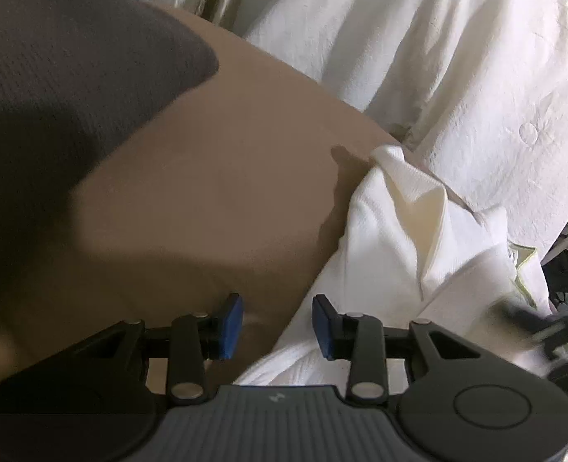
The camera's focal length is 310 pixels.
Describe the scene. A crumpled white cloth lies on a brown surface, with a dark grey rounded object at the upper left and pale draped fabric at the top. Black gripper parts with blue tips show along the bottom edge.
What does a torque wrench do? It tightens a fastener to a chosen torque.
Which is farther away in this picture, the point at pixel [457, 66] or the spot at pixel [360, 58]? The spot at pixel [360, 58]
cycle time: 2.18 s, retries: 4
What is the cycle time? 2.18 s
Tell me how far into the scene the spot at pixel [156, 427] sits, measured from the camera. Roughly 4.9 cm
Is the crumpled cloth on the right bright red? No, the crumpled cloth on the right is white or off-white.
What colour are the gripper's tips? Blue
